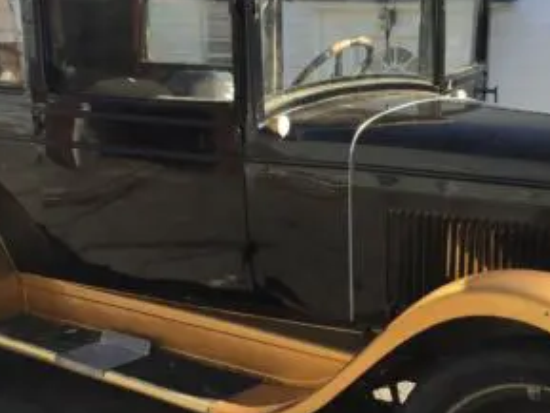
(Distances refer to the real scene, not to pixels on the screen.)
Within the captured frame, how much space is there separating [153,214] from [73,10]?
0.89 meters

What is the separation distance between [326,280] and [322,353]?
27cm

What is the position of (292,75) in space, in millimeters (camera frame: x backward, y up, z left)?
(-3896, 486, -65)

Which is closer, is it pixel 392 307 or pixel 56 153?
pixel 392 307

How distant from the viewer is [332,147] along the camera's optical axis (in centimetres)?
366

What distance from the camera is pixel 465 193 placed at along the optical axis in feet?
11.3

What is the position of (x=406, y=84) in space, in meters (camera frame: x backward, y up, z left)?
(-4.37, 0.51, -0.55)

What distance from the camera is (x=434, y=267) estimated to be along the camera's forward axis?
3.56 metres

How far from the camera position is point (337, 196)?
12.1 ft

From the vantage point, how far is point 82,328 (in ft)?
15.1

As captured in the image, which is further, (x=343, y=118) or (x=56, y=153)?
(x=56, y=153)

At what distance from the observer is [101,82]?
428 centimetres

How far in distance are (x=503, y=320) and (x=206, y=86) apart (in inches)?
58.3

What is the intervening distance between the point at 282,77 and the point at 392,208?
67 cm

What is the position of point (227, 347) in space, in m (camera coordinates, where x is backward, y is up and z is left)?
(-4.11, -0.56, 0.19)

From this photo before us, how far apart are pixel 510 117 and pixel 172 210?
4.48ft

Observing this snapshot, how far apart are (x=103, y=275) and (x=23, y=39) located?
1.05 metres

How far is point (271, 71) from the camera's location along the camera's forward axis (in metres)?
3.80

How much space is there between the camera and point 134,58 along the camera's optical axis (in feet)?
13.9

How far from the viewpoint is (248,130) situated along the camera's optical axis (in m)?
3.82
